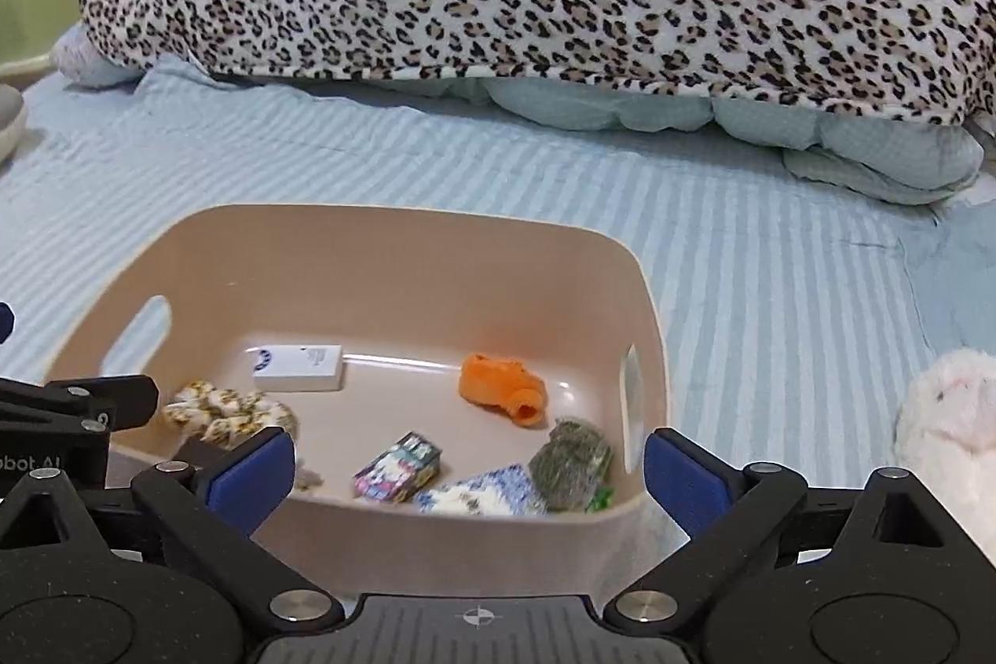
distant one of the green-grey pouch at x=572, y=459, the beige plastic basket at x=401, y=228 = beige plastic basket
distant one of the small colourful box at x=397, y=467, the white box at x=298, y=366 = white box
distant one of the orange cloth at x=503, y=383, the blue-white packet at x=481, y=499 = orange cloth
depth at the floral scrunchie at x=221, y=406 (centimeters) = 35
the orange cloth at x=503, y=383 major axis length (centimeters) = 6
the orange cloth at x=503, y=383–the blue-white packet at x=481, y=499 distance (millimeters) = 90
